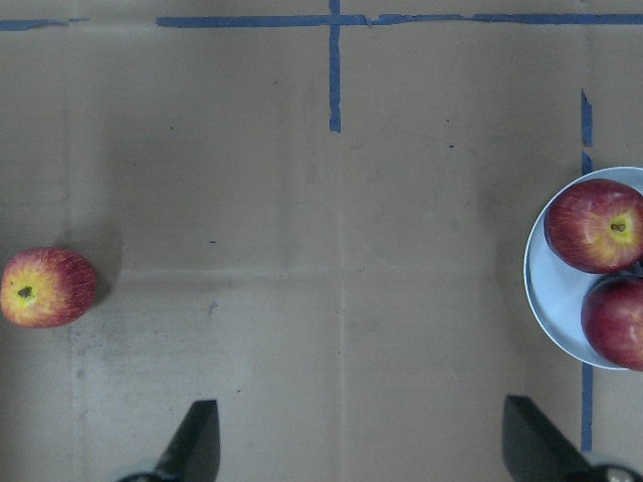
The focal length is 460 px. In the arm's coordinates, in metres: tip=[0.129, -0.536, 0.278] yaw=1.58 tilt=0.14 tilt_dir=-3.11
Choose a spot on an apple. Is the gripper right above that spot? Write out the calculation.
Apple: at (47, 288)
Spot straight below the gripper: (339, 317)
Gap right in the image ≈ -0.242 m
Gap up in the image ≈ 0.033 m
Image right, in the arm's axes = (cos(yaw), sin(yaw)) = (cos(1.58), sin(1.58)) = (-0.009, 1.000)
Image up, in the arm's axes = (-sin(yaw), cos(yaw)) = (-1.000, -0.009)
Move = gap right × image right + gap up × image up = -0.242 × (-0.009, 1.000) + 0.033 × (-1.000, -0.009) = (-0.031, -0.242) m
Target = tip + move = (0.129, -0.536) + (-0.031, -0.242) = (0.098, -0.778) m
Length of the move = √((-0.031)² + (-0.242)²) = 0.244 m
Lined up (within 0.02 m)? 0.244 ≥ 0.02, so no
